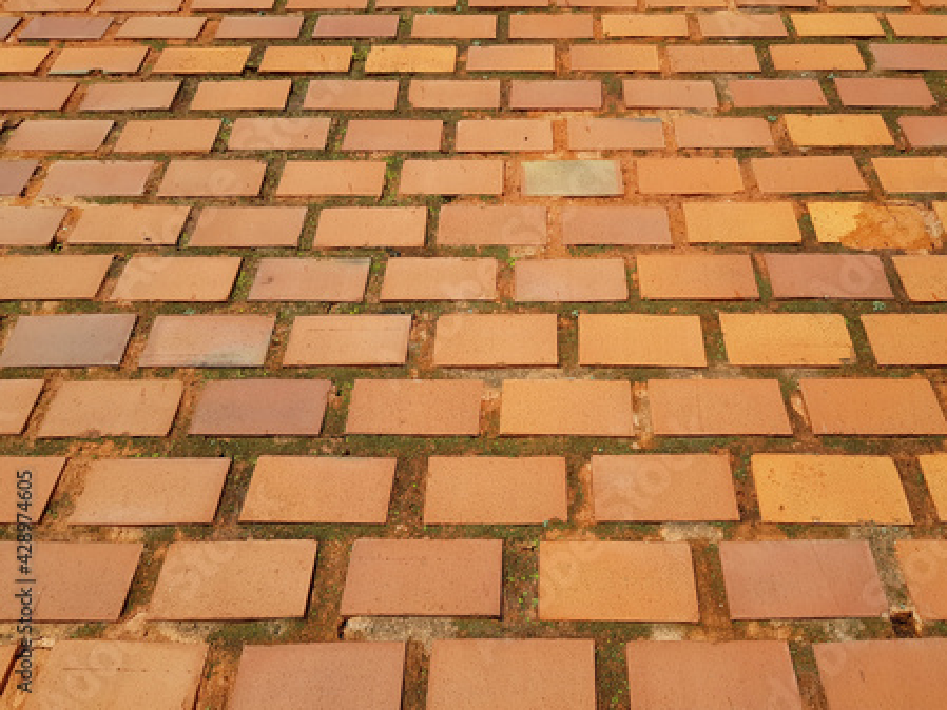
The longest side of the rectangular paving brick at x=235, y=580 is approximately 0.2 metres.
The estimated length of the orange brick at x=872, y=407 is 0.2 metres.
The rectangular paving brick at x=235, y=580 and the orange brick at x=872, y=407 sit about 0.9 metres from each other.
